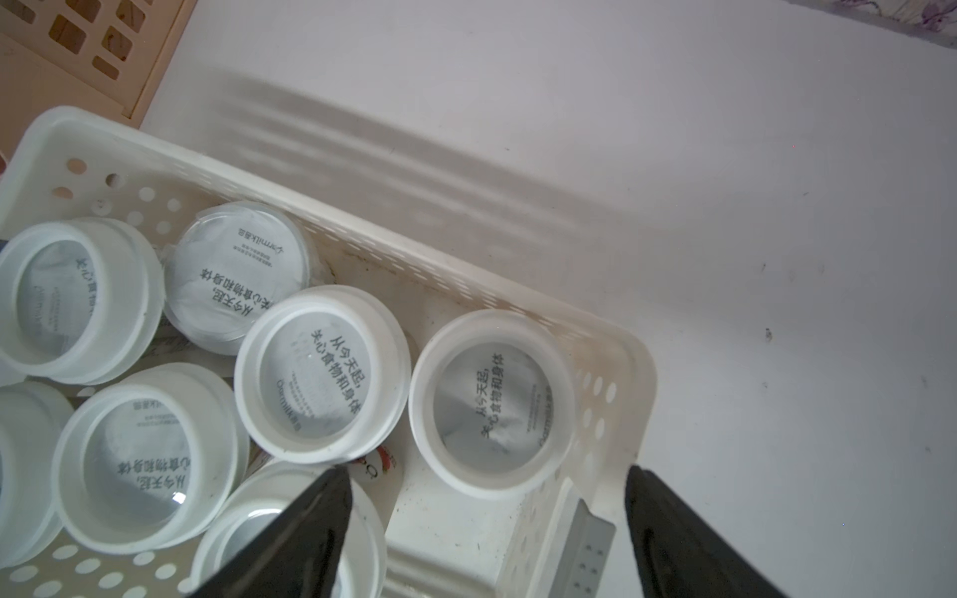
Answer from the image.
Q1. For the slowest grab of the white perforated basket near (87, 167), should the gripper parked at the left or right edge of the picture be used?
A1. Right.

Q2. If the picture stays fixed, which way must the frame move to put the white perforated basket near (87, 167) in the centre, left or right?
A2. Left.

